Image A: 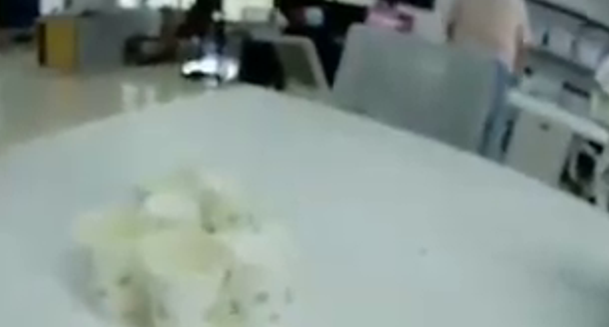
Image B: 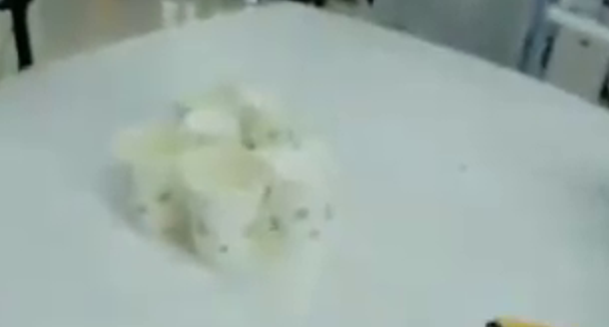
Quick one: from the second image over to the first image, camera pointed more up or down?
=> up
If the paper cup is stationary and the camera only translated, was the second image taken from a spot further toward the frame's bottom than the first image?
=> yes
